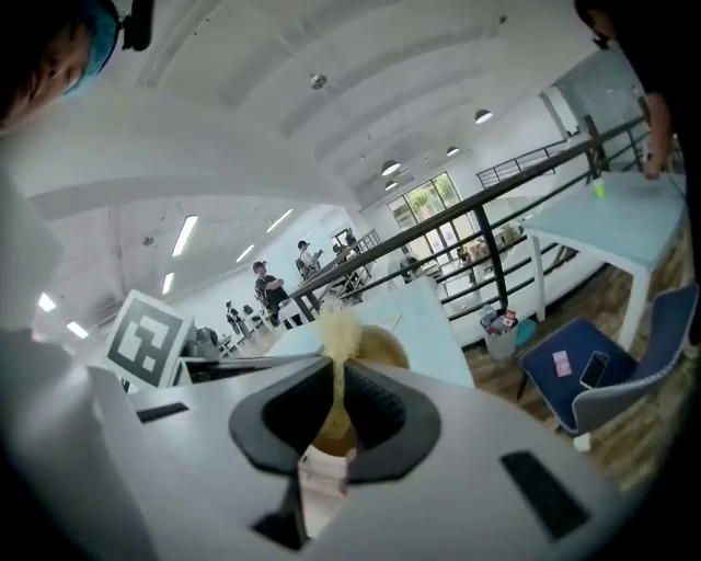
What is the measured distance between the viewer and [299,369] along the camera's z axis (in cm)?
8.8

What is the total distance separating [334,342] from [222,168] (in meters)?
1.751

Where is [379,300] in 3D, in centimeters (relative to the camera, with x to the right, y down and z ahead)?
(22.5, 12.3, 94.7)

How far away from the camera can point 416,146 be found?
15.956 feet

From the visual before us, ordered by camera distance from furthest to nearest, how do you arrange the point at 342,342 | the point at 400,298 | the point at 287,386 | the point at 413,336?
the point at 400,298 → the point at 413,336 → the point at 342,342 → the point at 287,386

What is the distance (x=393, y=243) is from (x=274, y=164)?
6.705ft

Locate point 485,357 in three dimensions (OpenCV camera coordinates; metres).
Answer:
(1.044, 0.563, 0.903)

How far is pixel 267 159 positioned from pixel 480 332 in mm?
2972

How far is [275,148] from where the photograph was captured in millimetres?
2177

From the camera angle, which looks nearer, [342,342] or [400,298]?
[342,342]

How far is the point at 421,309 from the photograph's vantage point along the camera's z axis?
641 millimetres

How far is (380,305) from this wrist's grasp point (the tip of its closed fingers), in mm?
821

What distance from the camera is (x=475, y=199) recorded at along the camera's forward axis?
77.5 cm

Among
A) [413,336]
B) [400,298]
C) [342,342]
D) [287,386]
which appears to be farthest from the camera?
[400,298]

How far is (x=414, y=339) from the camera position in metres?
0.519

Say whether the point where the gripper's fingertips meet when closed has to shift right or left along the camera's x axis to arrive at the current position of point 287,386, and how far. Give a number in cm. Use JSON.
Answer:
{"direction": "left", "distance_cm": 1.8}

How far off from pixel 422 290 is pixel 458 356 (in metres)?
0.444

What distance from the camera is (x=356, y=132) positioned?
130.72 inches

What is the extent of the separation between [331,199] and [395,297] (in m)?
3.453

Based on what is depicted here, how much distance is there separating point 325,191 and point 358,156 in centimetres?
222.8

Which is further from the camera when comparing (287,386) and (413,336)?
(413,336)

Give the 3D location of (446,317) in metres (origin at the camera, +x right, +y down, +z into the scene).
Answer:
(0.370, 0.132, 0.517)

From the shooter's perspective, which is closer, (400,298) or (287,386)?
(287,386)

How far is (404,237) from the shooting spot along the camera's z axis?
99.1cm

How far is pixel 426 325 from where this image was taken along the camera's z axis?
0.540 metres

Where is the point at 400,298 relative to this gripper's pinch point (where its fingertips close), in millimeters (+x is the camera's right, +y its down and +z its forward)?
(315, 45, 721)
